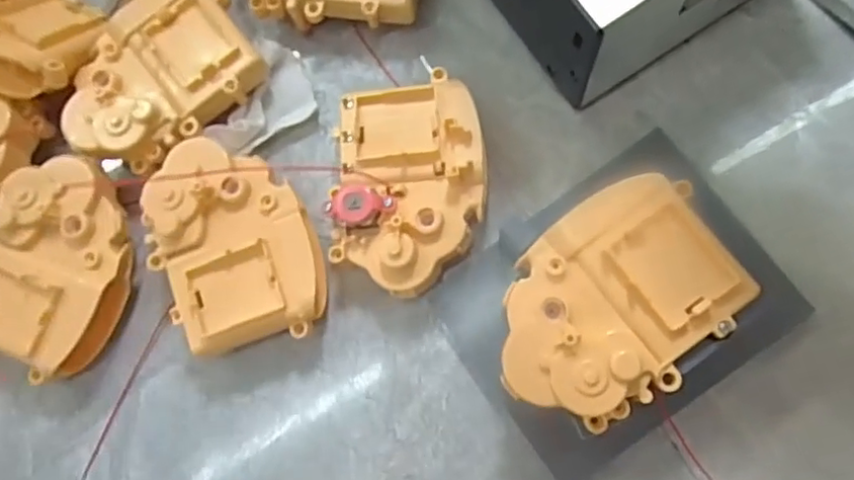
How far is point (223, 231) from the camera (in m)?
0.28
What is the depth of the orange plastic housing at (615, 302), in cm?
24.2
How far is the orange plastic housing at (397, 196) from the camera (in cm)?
29.6
